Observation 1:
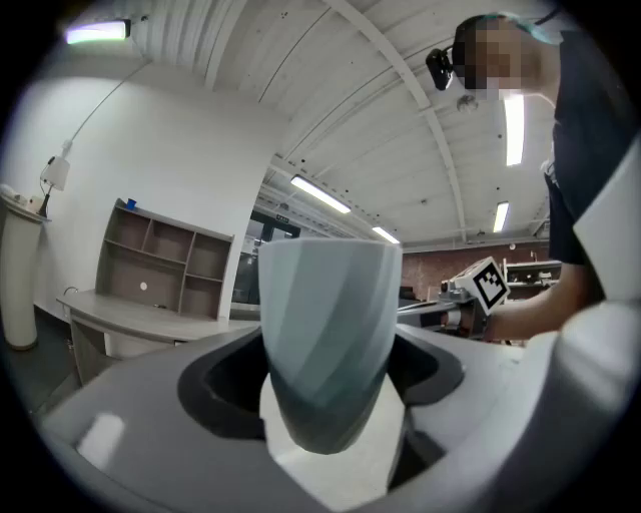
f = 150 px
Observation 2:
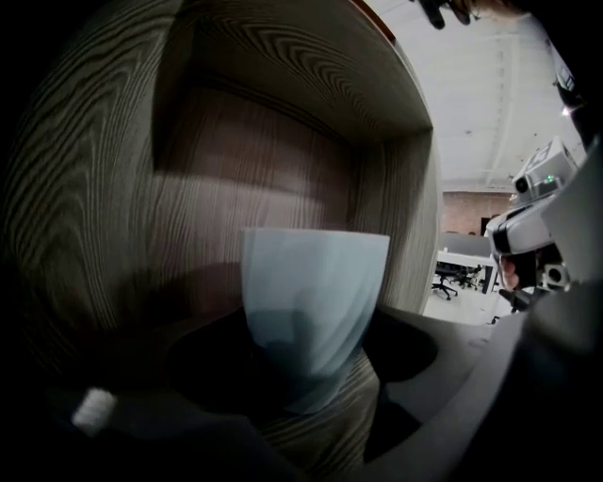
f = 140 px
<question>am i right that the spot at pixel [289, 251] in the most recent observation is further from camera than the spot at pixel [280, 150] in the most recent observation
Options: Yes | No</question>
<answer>No</answer>
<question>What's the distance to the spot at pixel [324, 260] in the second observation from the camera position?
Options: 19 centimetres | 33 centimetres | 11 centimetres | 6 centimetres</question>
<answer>6 centimetres</answer>
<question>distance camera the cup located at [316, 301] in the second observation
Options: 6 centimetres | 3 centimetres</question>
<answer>6 centimetres</answer>
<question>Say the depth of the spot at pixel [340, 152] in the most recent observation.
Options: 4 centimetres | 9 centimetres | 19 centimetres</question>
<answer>19 centimetres</answer>
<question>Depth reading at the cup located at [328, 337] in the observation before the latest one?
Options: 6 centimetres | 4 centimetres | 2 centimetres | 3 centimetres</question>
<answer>6 centimetres</answer>
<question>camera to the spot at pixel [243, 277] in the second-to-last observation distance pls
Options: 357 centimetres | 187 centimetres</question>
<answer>357 centimetres</answer>
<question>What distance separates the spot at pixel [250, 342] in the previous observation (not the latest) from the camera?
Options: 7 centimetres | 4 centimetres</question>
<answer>7 centimetres</answer>
